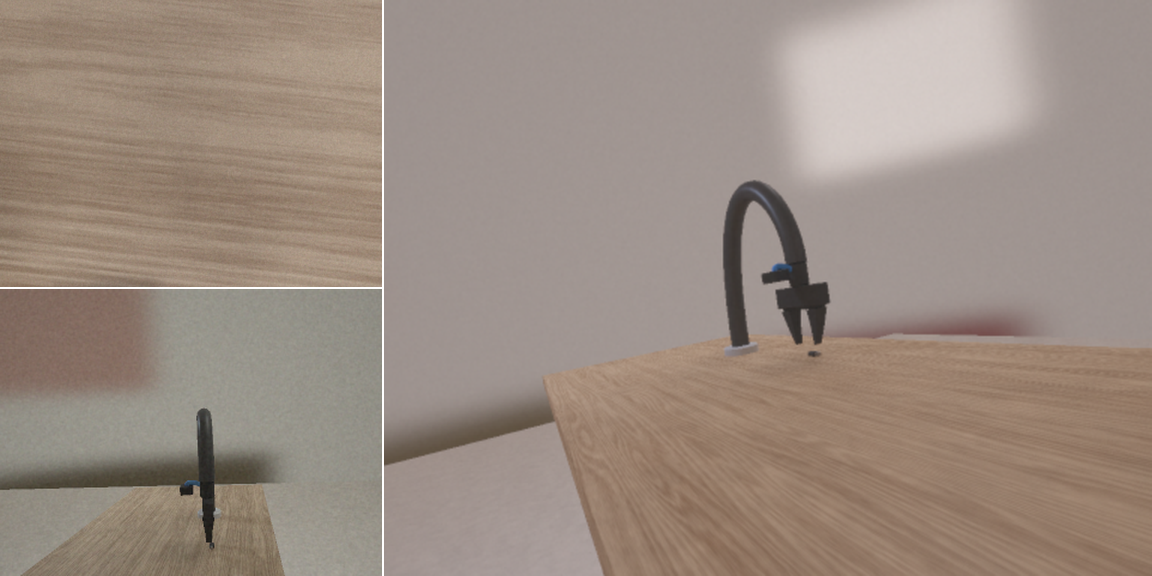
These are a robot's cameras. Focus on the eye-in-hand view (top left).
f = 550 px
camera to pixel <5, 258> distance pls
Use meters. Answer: 0.161 m
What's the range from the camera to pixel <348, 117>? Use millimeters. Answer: 168 mm
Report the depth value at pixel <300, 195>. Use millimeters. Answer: 169 mm
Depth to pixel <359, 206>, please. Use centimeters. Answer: 17.0 cm
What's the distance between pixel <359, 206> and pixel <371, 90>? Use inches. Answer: 1.4 in
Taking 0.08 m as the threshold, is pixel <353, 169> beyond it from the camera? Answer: yep
